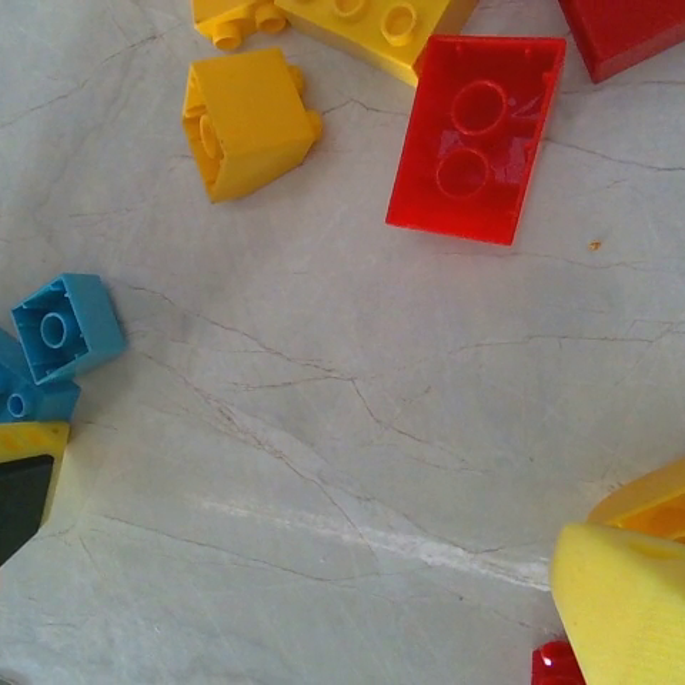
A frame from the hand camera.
How long is the red lego at (475, 136) please? Use a full sentence.
The length of the red lego at (475, 136) is about 4.7 centimeters.

Point to a yellow lego, then give the depth in cm.
(247, 122), 16.1 centimeters

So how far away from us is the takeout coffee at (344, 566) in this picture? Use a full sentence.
This photo doesn't show any takeout coffee.

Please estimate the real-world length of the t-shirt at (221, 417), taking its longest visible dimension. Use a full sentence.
I can't tell, because I don't see any t-shirt.

